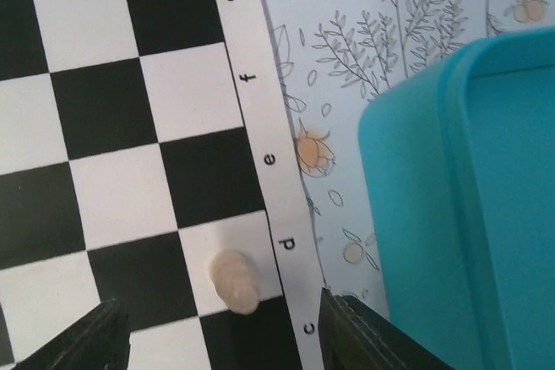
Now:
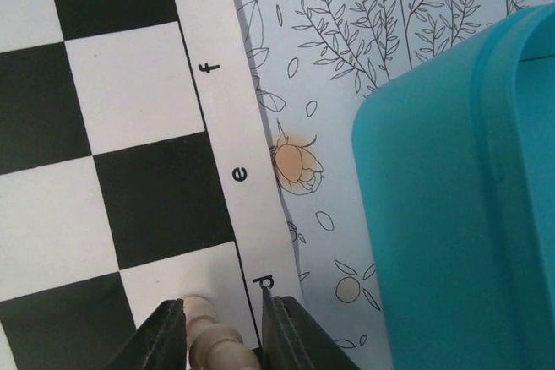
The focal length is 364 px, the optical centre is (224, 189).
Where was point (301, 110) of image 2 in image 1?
[318, 111]
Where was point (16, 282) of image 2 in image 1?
[102, 236]
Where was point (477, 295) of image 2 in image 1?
[444, 242]
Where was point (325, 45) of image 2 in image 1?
[338, 60]
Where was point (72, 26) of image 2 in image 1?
[145, 45]
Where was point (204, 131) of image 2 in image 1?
[243, 126]
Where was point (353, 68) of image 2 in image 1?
[359, 79]
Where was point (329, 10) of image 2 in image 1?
[341, 33]
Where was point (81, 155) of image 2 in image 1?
[150, 143]
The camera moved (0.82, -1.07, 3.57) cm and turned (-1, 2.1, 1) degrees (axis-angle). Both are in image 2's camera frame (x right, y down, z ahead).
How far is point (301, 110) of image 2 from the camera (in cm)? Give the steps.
In image 1: (318, 111)
Lens distortion: small
Corrected for the turn = (318, 111) rotated by (1, -2.1, -1) degrees = (303, 104)
Disparity in y = 104 − 110 = -6 px, too small to triangulate
Depth ≈ 12.6 cm
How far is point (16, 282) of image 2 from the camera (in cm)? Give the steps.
In image 1: (102, 236)
Lens distortion: small
Corrected for the turn = (102, 236) rotated by (1, -2.1, -1) degrees = (88, 232)
Disparity in x = 88 − 16 = 72 px
Pixels from centre = 88 − 224 = -136 px
Depth = (focal length × move right − pixels from centre × move ahead) ÷ disparity = (364 × 0.82 − (-136) × 3.57) ÷ 72 = (298.48 − (-485.52)) ÷ 72 = 784 ÷ 72 = 10.9 cm
